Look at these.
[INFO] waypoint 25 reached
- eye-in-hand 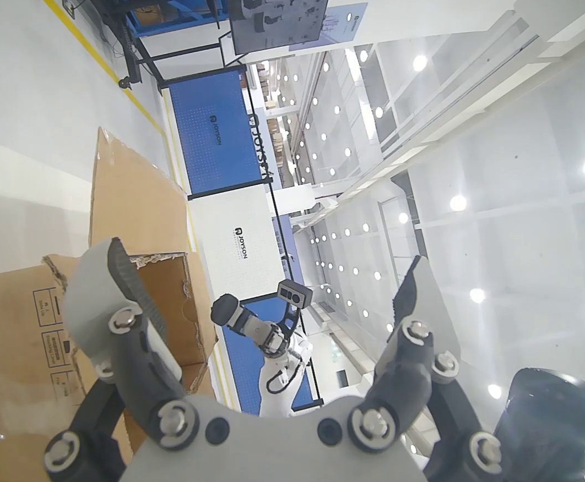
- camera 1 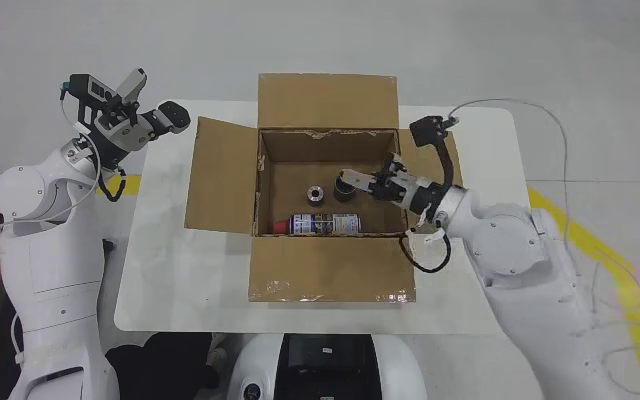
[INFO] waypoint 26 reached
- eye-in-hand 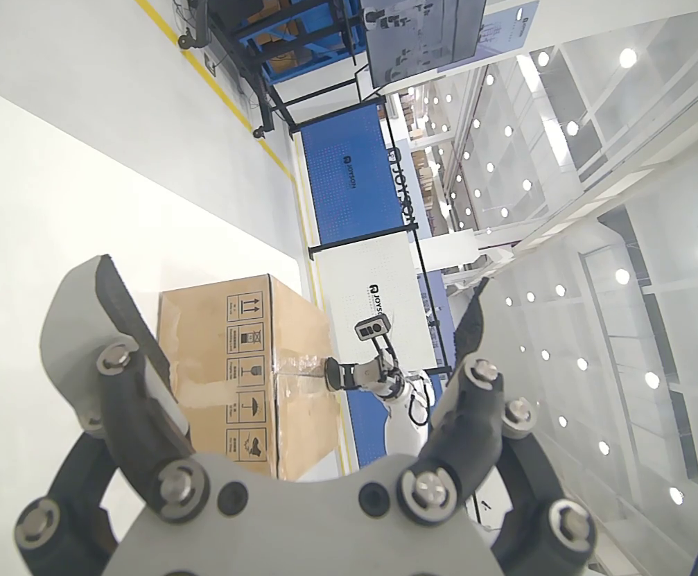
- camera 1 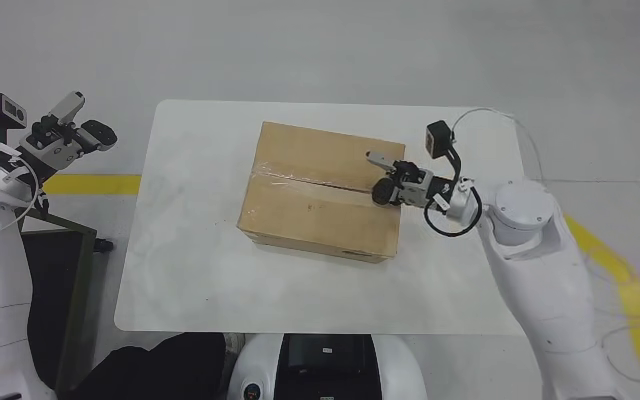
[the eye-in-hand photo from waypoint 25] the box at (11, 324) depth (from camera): 0.21 m
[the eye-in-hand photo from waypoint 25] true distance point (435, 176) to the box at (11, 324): 5.81 m
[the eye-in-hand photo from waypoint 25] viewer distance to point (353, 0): 2.68 m
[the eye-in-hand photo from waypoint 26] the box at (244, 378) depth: 0.37 m
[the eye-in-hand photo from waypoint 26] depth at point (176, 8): 1.69 m
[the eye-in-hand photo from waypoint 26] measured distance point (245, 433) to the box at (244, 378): 0.06 m
